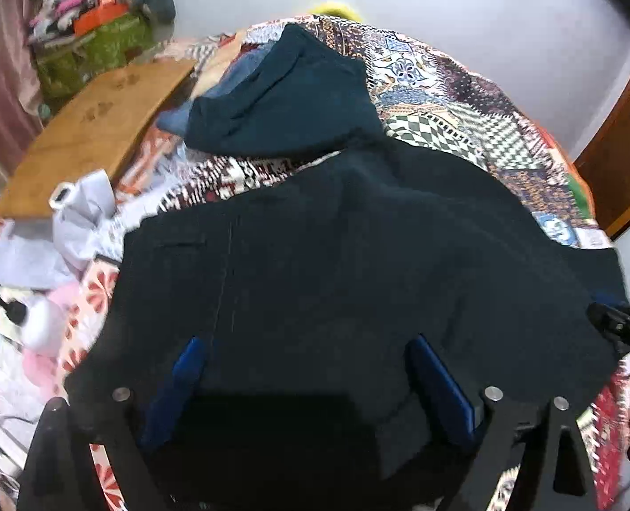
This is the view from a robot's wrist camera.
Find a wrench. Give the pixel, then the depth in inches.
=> I don't see any wrench in this image.
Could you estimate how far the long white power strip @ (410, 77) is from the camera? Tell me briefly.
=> I don't see the long white power strip anywhere in the frame.
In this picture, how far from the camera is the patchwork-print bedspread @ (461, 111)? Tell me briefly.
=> Looks like 16in.
